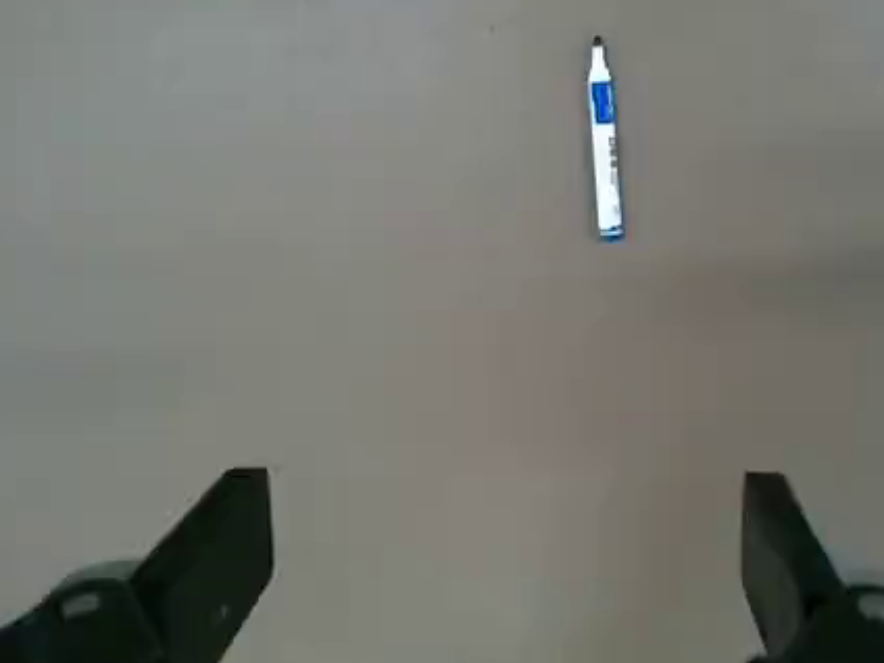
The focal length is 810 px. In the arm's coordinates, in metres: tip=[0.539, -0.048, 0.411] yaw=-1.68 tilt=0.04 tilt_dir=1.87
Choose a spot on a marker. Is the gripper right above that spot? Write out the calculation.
Marker: at (599, 76)
Where the gripper would land: (573, 211)
Offset right in the image ≈ 0.018 m
Offset up in the image ≈ 0.092 m
Image right, in the arm's axes = (cos(yaw), sin(yaw)) = (cos(-1.68), sin(-1.68)) = (-0.109, -0.994)
Image up, in the arm's axes = (-sin(yaw), cos(yaw)) = (0.994, -0.109)
Move = offset right × image right + offset up × image up = 0.018 × (-0.109, -0.994) + 0.092 × (0.994, -0.109) = (0.089, -0.028) m
Goal = tip + move = (0.539, -0.048) + (0.089, -0.028) = (0.628, -0.076) m
Distance to move = √(0.089² + (-0.028)²) = 0.093 m
Lined up (within 0.02 m)? 0.093 ≥ 0.02, so no
